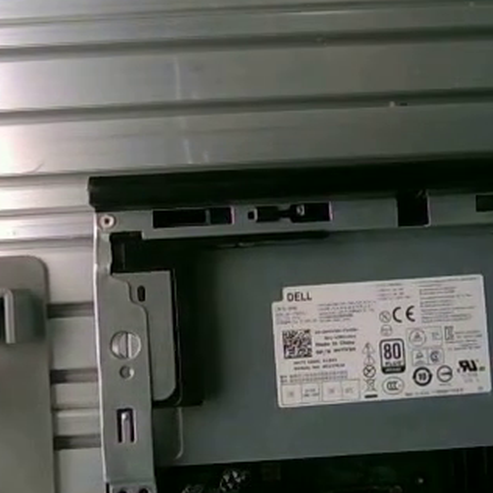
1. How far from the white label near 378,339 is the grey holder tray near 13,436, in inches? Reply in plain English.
The 3D distance between the grey holder tray near 13,436 and the white label near 378,339 comes to 9.3 inches.
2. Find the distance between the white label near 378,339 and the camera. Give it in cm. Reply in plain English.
The camera sees the white label near 378,339 at a depth of 22.0 centimetres.
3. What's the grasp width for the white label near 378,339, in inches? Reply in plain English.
Side to side, the width of the white label near 378,339 is about 1.7 inches.
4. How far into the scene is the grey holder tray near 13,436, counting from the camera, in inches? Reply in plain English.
Seen from the camera, the grey holder tray near 13,436 lies at a depth of 14.5 inches.
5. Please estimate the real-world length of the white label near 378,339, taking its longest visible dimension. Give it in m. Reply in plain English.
The longest measurement of the white label near 378,339 is around 0.078 metres.
